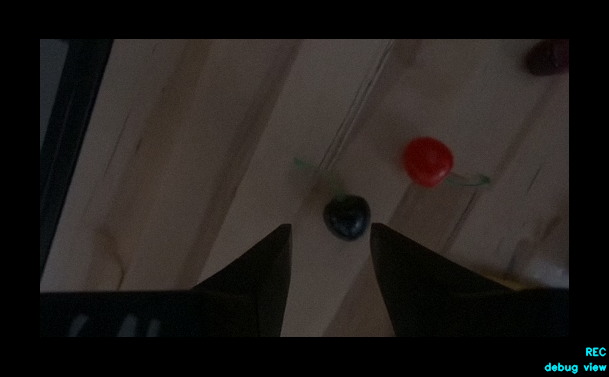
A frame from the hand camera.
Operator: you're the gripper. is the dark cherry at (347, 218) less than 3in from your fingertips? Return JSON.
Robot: {"answer": true}
